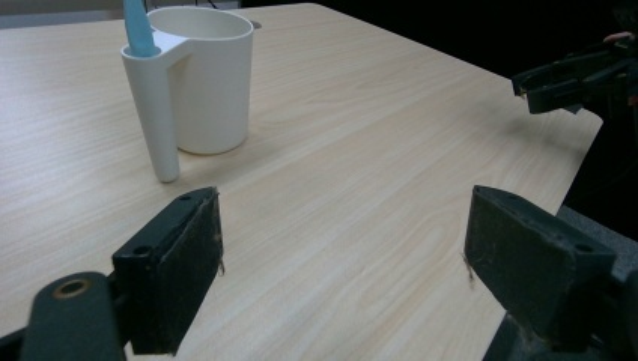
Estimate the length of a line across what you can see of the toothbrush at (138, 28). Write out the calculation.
Physical span: about 1.2 cm
Edge pixels: (127, 30), (151, 26)
Apparent span = sqrt((151 - 127)^2 + (30 - 26)^2) = 24 px
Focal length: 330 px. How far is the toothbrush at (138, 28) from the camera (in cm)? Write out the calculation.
Depth = focal length * physical span / apparent span = 330 * 1.2 / 24 = 16.5 cm
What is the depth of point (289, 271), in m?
0.201
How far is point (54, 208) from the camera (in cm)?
20.8
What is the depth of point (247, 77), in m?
0.254
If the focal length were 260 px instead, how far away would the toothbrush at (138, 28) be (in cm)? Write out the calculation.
Depth = focal length * physical span / apparent span = 260 * 1.2 / 24 = 13.0 cm
